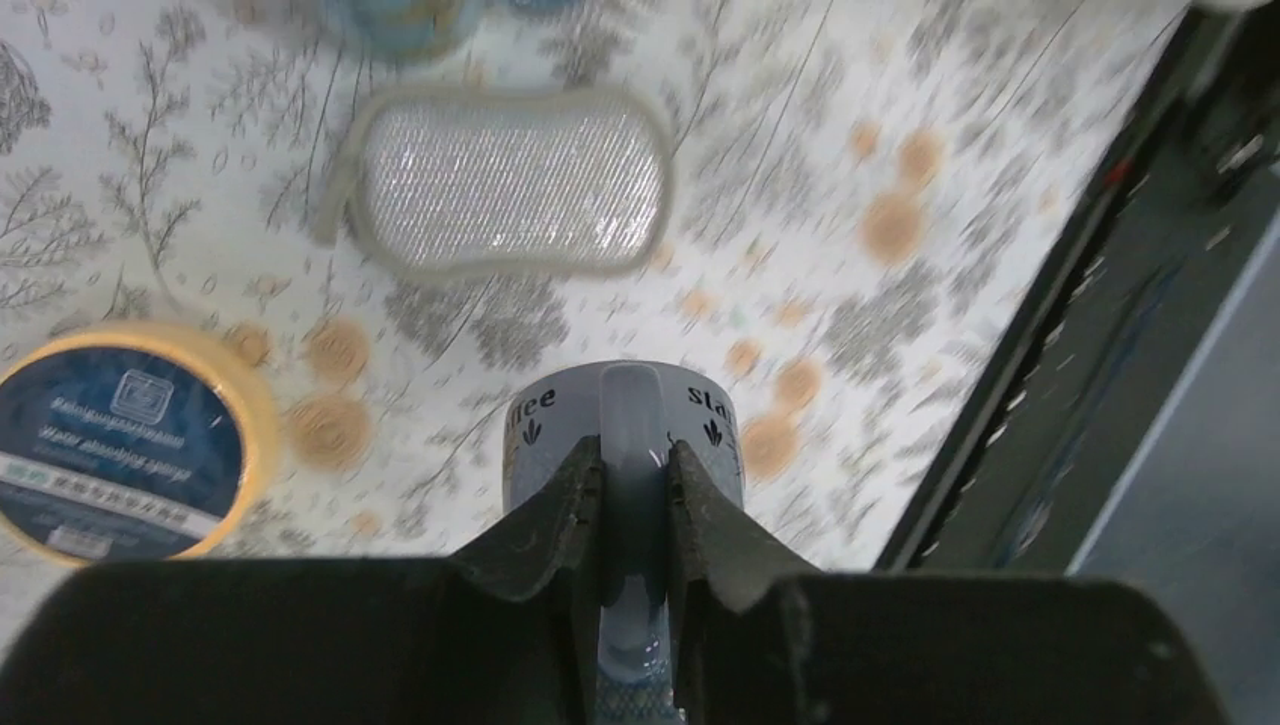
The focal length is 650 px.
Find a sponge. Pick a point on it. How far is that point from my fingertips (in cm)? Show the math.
Where the fingertips would meet: pixel (633, 451), depth ~ 14.9 cm
Sponge: pixel (506, 182), depth ~ 30.3 cm
Forward = object depth - fingertip depth = 30.3 - 14.9 = 15.4 cm
Right of the fingertips ~ -6.2 cm
Down from the fingertips ~ -10.6 cm
Straight-line distance = sqrt(forward**2 + right**2 + down**2) = sqrt(15.4**2 + (-6.2)**2 + (-10.6)**2) = 19.7 cm
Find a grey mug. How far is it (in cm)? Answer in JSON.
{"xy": [622, 431], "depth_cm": 12.9}
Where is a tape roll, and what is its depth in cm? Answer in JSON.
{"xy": [121, 431], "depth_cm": 26.4}
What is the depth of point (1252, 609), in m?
0.540
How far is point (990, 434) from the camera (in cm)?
43.0
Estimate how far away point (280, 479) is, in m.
0.321
